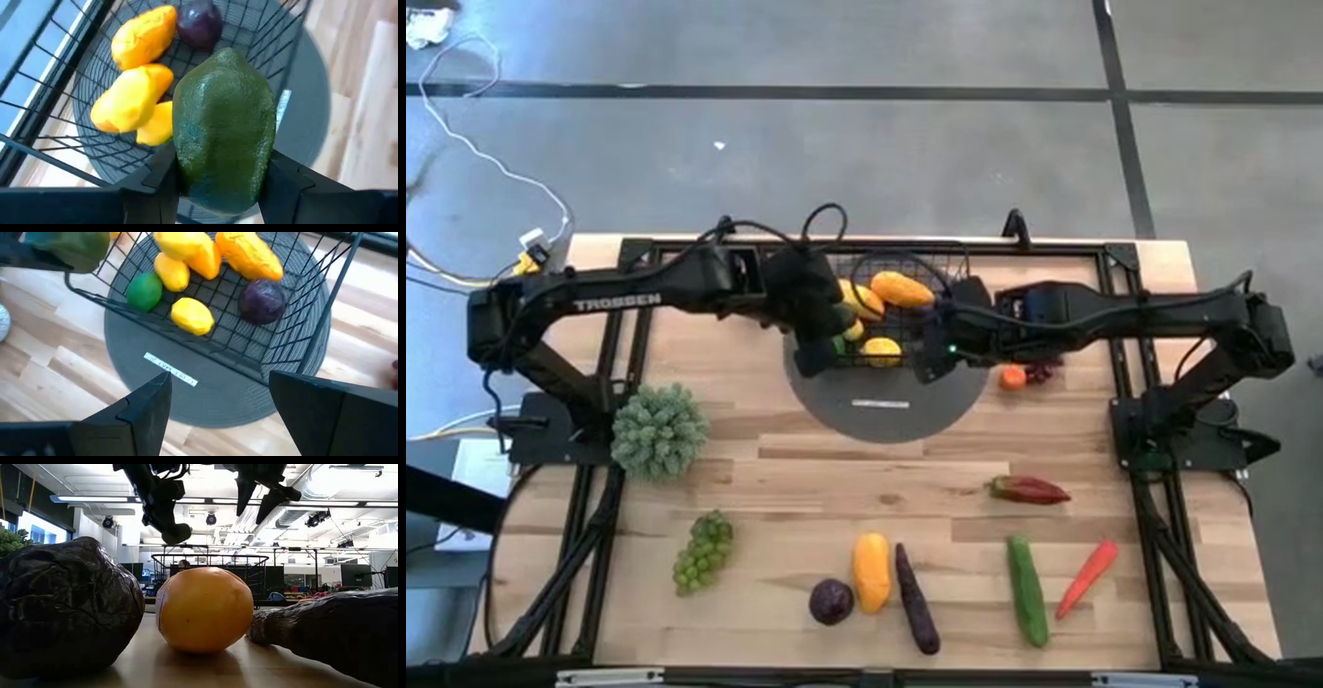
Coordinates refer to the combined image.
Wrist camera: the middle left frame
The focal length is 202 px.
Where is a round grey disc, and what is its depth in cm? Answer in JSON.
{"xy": [205, 387], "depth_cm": 31.2}
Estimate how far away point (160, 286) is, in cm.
32.0
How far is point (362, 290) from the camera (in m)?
0.307
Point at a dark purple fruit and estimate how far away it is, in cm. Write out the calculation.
Position in the image: (262, 299)
Endpoints: (239, 310), (284, 294)
Apparent size = √((284 − 239)² + (310 − 294)²) = 48 px
Real size ≈ 6.4 cm
Depth = focal length × real size ÷ apparent size = 202 × 6.4 ÷ 48 = 26.9 cm
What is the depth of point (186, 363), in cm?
32.3
